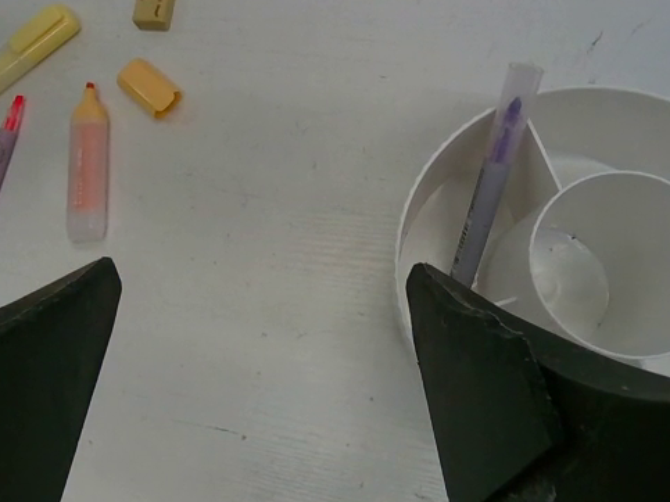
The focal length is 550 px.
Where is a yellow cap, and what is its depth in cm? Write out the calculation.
Position in the image: (143, 82)
Opposite edges: (136, 101), (161, 72)
Size in pixels = √((161 − 136)² + (101 − 72)²) = 38 px
Real size ≈ 2.4 cm
Depth = focal length × real size / size in pixels = 550 × 2.4 / 38 = 34.7 cm
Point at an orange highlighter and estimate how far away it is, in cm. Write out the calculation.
Position in the image: (88, 151)
Opposite edges: (85, 242), (92, 83)
Size in pixels = √((92 − 85)² + (242 − 83)²) = 159 px
Real size ≈ 10.4 cm
Depth = focal length × real size / size in pixels = 550 × 10.4 / 159 = 36.0 cm
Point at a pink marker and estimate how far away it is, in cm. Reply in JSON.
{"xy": [4, 140], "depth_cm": 35.5}
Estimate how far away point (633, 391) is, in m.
0.065
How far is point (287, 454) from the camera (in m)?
0.291
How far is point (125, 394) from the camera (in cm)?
31.2
